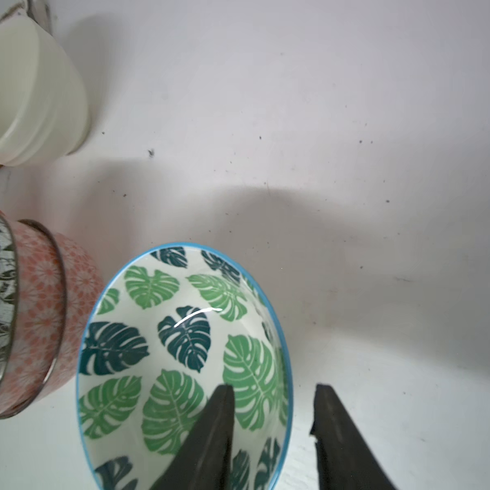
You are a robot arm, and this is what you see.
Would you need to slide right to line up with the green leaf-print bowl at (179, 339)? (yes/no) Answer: no
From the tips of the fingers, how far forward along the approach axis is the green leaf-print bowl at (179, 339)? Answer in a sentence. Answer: Along the gripper's pointing direction, the green leaf-print bowl at (179, 339) lies ahead of the fingertips by 0.066 m.
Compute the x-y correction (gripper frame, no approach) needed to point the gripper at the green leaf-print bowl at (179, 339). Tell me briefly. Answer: Move 0.057 m left and 0.039 m down.
